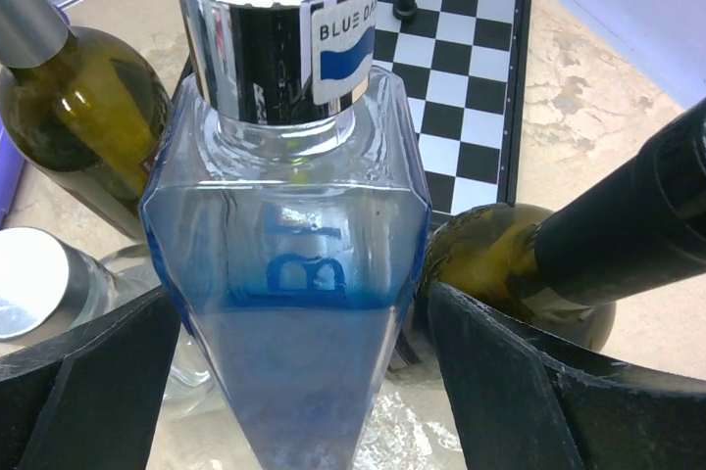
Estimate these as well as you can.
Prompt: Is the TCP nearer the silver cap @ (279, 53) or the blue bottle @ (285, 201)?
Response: Pretty sure it's the blue bottle.

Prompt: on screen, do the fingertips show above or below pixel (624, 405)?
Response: The fingertips appear above pixel (624, 405) in the image.

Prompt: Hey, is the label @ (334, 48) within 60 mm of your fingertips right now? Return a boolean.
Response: False

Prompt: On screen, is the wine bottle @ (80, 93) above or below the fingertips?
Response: In the camera image, the wine bottle @ (80, 93) is above the fingertips.

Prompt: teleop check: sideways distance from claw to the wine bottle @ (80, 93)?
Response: My estimate is 91 mm to the left.

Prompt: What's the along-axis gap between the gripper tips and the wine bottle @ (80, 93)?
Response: 81 mm in the pointing direction.

